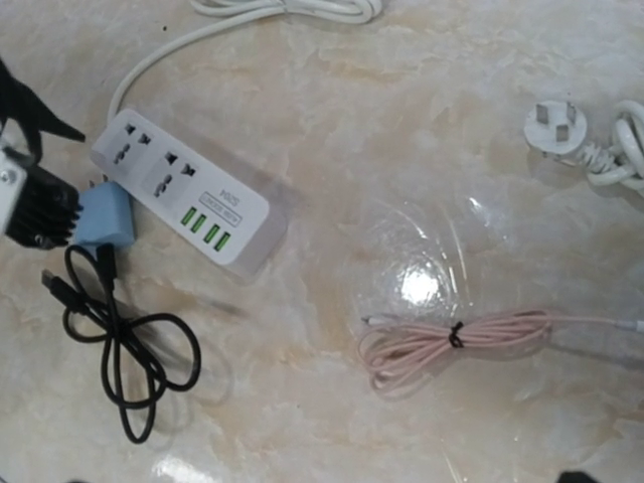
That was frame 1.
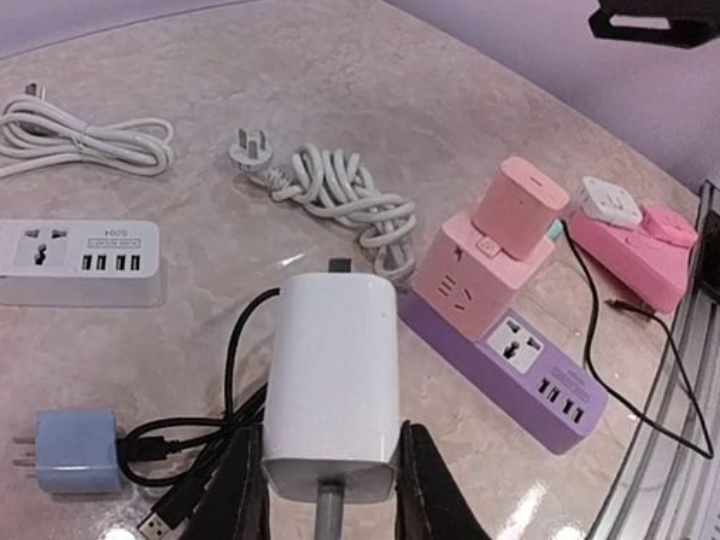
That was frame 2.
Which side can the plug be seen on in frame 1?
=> Right.
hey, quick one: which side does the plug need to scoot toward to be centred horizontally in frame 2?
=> Right.
